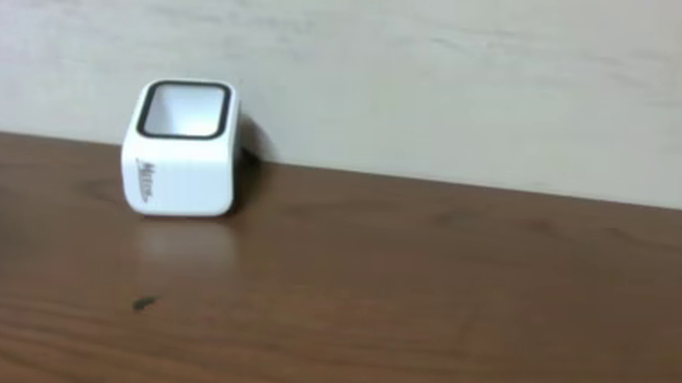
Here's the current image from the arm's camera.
> After turning this image 90 degrees to the left, is the white barcode scanner in the top or bottom half?
bottom
> To push the white barcode scanner off the nearer of the photo's left and right edges, which side of it do I poke, left or right?
right
